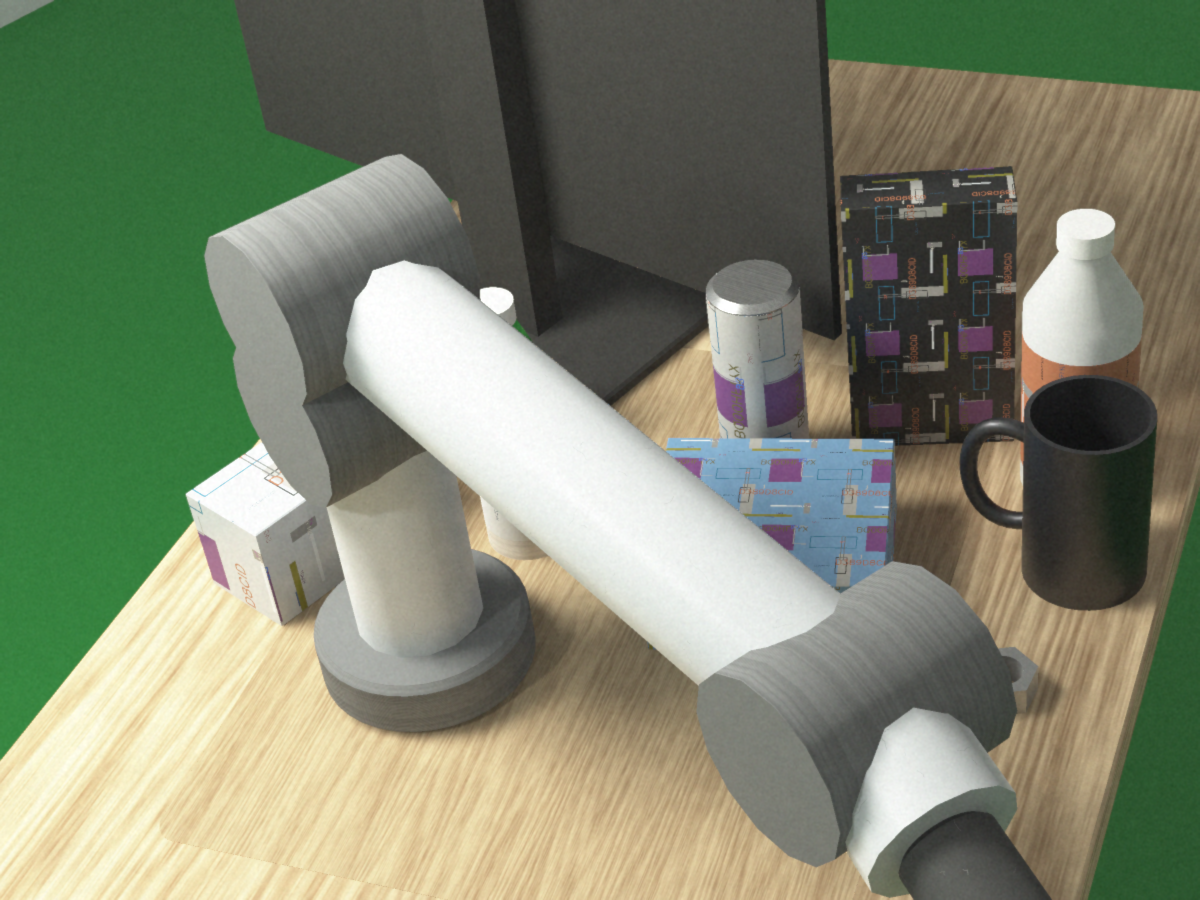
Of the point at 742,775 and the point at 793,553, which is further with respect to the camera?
the point at 793,553

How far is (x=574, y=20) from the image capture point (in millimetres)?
1202

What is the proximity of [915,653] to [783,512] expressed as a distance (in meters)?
0.30

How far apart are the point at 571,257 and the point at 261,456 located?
0.33 meters

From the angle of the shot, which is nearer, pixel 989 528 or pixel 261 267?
pixel 261 267

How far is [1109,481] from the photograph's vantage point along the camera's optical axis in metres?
1.06

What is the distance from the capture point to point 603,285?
139.5 cm

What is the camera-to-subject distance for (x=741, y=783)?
86.9 cm

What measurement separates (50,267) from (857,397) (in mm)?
1842

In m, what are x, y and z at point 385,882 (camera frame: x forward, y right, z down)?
(1.020, -0.107, 0.215)

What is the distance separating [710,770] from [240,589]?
0.31 m

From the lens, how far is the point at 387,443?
989 mm

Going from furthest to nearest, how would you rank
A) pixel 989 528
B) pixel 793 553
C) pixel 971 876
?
pixel 989 528
pixel 793 553
pixel 971 876

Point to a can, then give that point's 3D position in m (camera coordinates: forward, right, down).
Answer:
[758,351], at (1.155, 0.089, -0.056)

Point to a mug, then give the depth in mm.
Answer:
(1077, 490), 1062 mm

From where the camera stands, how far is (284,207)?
0.96 m

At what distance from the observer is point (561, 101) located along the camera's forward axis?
1.25 meters

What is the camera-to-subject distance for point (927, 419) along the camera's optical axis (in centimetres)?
122.5

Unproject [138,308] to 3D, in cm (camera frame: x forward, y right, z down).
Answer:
(270.1, -60.9, -18.7)
